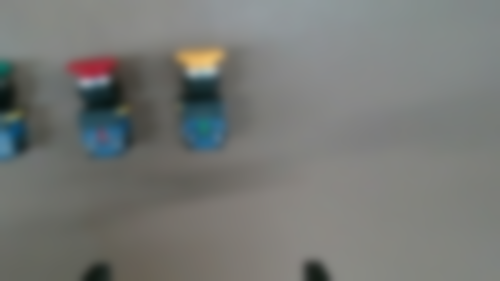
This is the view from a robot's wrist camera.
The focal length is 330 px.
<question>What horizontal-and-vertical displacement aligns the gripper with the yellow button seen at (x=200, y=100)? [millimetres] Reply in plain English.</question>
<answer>Just 12 millimeters left and 87 millimeters up.</answer>
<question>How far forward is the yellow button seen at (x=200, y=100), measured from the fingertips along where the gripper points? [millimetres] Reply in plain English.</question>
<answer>Looks like 116 millimeters.</answer>
